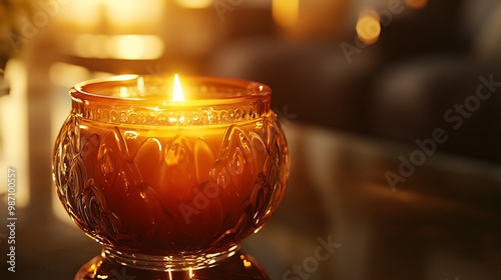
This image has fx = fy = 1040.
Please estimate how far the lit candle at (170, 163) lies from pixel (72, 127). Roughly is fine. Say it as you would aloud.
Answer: Two inches
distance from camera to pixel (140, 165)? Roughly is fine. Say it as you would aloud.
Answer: Seventeen inches
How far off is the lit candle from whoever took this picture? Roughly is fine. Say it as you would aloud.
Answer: Seventeen inches
